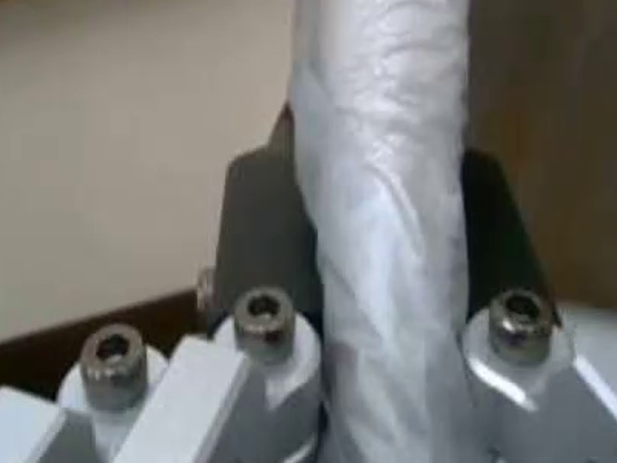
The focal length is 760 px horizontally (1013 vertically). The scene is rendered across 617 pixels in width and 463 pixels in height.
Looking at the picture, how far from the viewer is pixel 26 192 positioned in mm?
405

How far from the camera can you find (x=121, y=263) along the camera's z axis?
425mm

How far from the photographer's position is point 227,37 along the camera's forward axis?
0.383 meters

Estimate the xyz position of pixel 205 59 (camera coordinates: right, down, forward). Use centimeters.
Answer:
(-5.4, -6.7, 38.6)

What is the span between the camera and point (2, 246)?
1.364 ft

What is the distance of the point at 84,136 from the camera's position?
0.396m

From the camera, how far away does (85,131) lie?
15.56 inches

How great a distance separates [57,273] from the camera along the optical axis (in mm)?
424

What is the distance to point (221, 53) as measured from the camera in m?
0.385

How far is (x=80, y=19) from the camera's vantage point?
0.372 m
